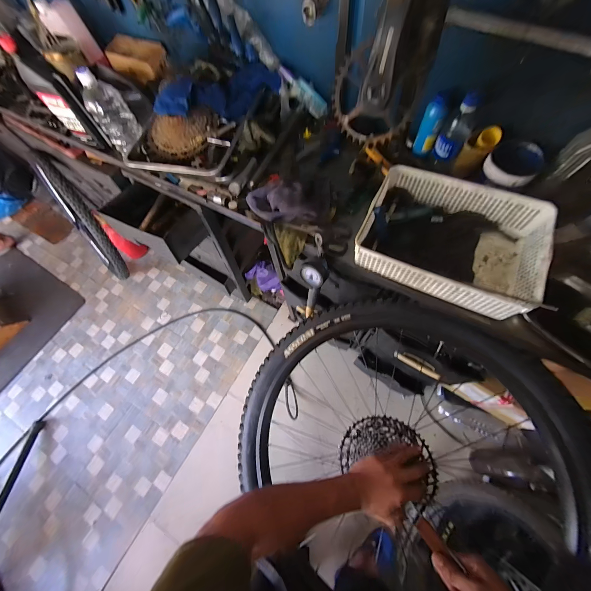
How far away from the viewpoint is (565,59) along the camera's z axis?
44.4 cm

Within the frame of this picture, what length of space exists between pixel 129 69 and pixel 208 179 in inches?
22.16

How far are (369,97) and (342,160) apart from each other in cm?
33.3

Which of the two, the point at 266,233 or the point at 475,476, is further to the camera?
the point at 475,476

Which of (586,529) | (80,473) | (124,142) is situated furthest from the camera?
(80,473)

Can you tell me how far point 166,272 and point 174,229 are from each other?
925 millimetres

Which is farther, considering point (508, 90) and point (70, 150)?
point (70, 150)

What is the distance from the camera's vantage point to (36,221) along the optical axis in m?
1.636

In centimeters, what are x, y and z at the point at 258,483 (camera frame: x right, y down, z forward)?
(-9.2, 46.7, 64.3)

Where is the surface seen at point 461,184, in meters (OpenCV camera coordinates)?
(0.354, -0.237, 0.553)

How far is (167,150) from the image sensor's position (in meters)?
0.671

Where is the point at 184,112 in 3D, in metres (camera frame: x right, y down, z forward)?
(-0.274, -0.452, 0.640)

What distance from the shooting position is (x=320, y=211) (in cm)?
63.2

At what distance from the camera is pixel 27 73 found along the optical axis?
0.629m

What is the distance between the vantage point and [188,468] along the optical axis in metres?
1.202

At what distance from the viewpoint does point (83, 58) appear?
2.874 feet

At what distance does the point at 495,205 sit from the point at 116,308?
6.034 ft

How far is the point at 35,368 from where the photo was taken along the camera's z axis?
1.426 meters

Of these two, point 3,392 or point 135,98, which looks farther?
point 3,392

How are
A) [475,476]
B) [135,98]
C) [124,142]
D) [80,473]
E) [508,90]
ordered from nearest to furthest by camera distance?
[508,90] < [124,142] < [135,98] < [475,476] < [80,473]

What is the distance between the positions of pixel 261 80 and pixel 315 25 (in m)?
0.175

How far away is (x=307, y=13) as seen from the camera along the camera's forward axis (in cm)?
55.9

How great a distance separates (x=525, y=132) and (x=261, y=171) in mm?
592
